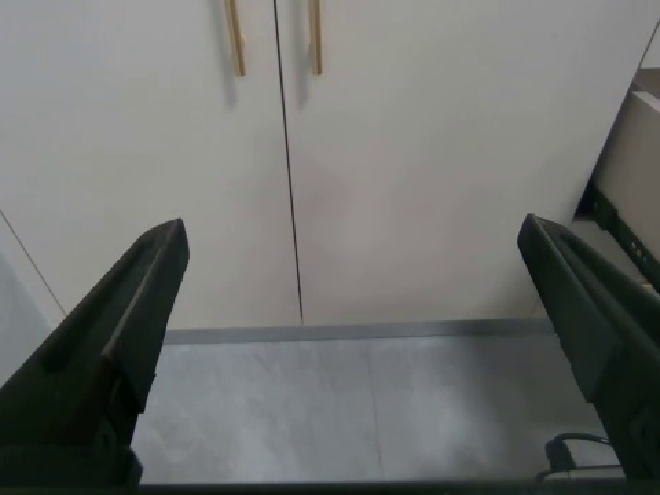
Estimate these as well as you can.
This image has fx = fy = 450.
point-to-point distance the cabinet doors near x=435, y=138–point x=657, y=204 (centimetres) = 27.1
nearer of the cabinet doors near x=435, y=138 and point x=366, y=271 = cabinet doors near x=435, y=138
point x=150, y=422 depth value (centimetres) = 79.3
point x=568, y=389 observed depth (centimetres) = 82.5
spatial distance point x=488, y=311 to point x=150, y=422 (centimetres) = 64.7
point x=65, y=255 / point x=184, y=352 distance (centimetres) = 32.7
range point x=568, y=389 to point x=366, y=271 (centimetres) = 46.0
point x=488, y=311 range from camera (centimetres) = 80.1
